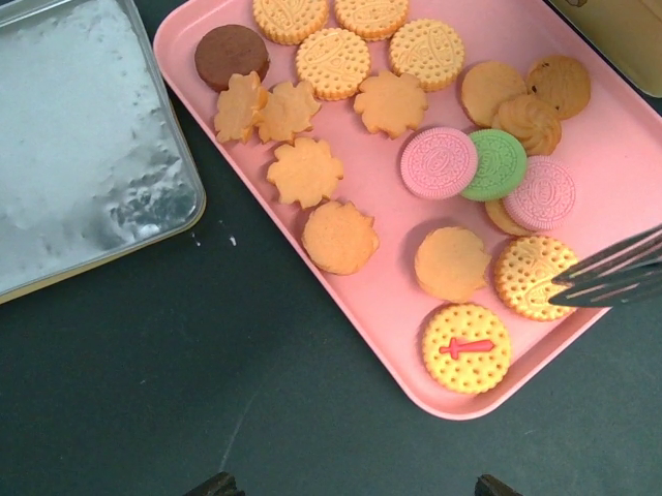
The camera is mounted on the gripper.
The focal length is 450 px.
Q: Depth estimate for the surface at 85,446, please.
A: Approximately 247 mm.
Q: Depth estimate for the surface at 67,390, please.
A: Approximately 255 mm.
Q: Depth estimate for the surface at 360,87, please.
A: Approximately 269 mm.
Q: Depth estimate for the surface at 580,432, please.
A: Approximately 230 mm.
Q: Depth estimate for the surface at 133,68, please.
A: Approximately 290 mm.
Q: Depth estimate for the surface at 194,30, please.
A: Approximately 297 mm.
Q: Work out how far the surface at 398,106 is from the camera's viewpoint.
A: Approximately 264 mm.
